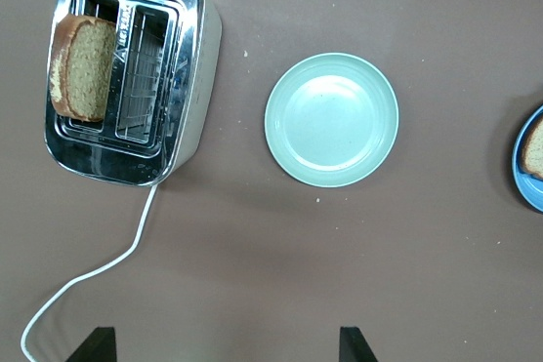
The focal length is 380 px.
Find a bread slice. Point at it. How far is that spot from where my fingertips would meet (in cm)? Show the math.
Where the fingertips would meet: pixel (229, 334), depth ≈ 16.4 cm
Bread slice: pixel (84, 41), depth ≈ 36.9 cm
Ahead = object depth − fingertip depth = 36.9 − 16.4 = 20.5 cm
Right of the fingertips ≈ -15.5 cm
Down from the fingertips ≈ -21.0 cm
Straight-line distance = √(ahead² + right² + down²) = √(20.5² + (-15.5)² + (-21.0)²) = 33.2 cm
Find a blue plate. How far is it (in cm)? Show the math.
Position in the image: (331, 111)
Opposite edges: (331, 53), (331, 186)
Span in the image = 186 − 53 = 133 px
Actual span ≈ 19.8 cm
Distance = focal length × actual span / span in the image = 380 × 19.8 / 133 = 56.6 cm
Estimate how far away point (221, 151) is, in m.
0.599
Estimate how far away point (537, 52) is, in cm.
55.0
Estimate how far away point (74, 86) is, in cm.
37.3
